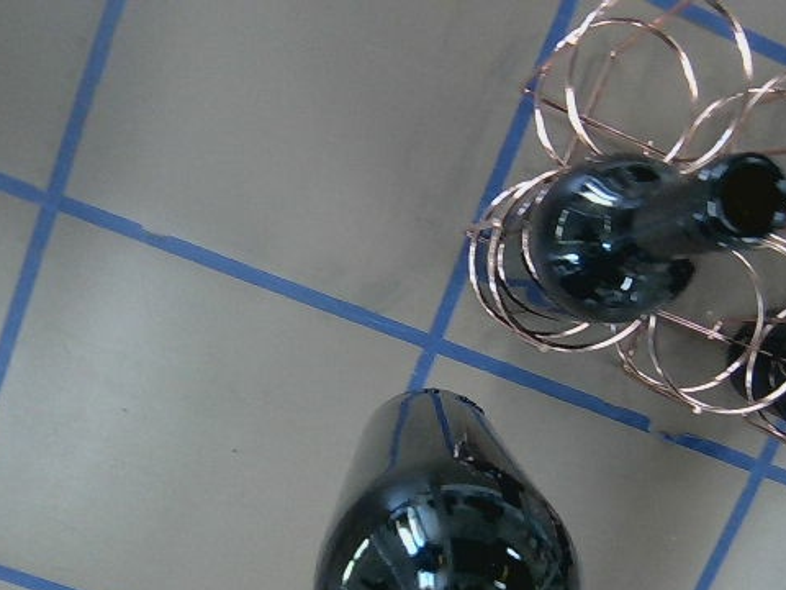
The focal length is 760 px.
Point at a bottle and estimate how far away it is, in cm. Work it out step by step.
Position in the image: (618, 225)
Endpoints: (656, 161), (661, 307)
Span in the image = √((661 − 656)² + (307 − 161)²) = 146 px
Physical span ≈ 5.7 cm
Depth = focal length × physical span / span in the image = 760 × 5.7 / 146 = 29.7 cm
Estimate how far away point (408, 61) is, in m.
0.45
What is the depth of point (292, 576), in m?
0.51
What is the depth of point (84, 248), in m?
0.46
